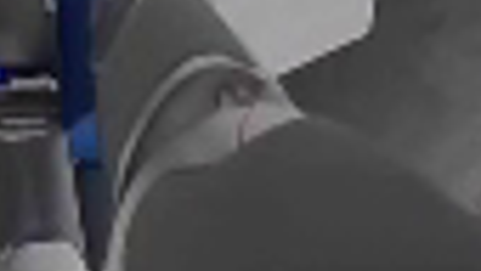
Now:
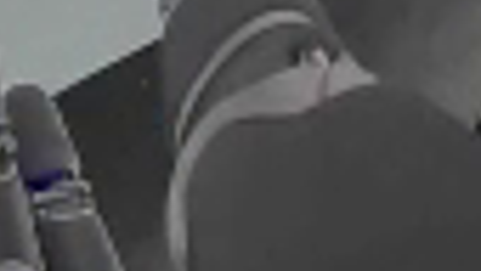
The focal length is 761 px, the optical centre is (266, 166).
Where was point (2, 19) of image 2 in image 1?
out of view
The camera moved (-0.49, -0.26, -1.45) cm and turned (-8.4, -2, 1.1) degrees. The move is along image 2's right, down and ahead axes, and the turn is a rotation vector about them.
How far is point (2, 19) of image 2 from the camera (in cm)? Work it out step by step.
Same point in image 1: out of view, so can't triangulate
Depth ≈ 20.2 cm
